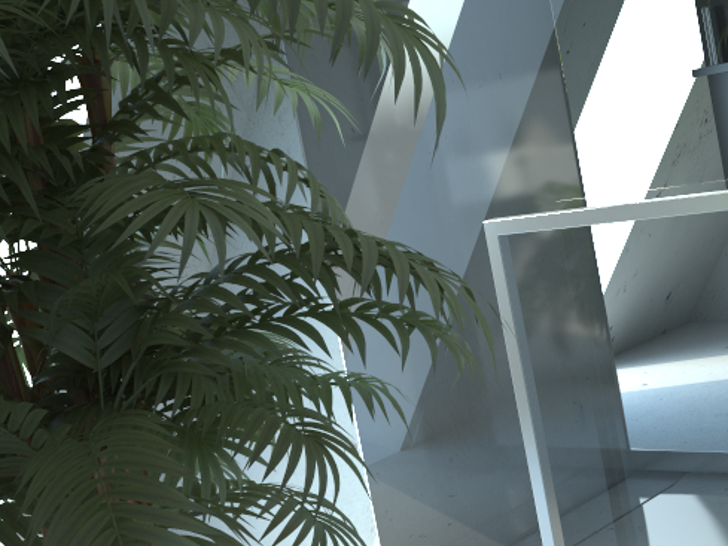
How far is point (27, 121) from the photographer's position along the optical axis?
1456 millimetres

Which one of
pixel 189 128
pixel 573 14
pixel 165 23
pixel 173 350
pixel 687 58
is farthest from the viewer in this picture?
pixel 573 14

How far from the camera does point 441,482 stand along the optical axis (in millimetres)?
2823

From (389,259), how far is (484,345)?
4.34 ft

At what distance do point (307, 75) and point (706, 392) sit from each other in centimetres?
111

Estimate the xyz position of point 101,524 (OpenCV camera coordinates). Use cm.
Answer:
(-22, 21, 112)

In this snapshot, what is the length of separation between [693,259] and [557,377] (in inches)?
15.8

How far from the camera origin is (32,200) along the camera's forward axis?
1.33 meters

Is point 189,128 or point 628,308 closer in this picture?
point 189,128

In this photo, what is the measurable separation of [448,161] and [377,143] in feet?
0.65

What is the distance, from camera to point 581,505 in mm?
2565

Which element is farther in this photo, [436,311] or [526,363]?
[526,363]

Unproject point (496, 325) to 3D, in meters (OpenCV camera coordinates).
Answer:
(0.26, 0.10, 2.63)

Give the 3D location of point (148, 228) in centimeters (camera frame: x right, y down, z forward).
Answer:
(-22, -5, 135)

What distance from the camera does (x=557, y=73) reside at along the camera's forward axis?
2397 millimetres

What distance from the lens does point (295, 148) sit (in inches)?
115

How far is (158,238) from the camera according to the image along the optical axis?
109cm

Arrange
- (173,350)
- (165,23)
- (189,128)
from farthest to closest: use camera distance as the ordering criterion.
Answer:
(189,128) > (173,350) > (165,23)

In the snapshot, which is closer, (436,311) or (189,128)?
(436,311)

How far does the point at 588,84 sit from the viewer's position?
2353 mm

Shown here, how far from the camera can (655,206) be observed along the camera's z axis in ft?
7.08

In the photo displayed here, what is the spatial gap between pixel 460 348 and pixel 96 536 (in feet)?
1.39

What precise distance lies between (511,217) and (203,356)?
3.70ft
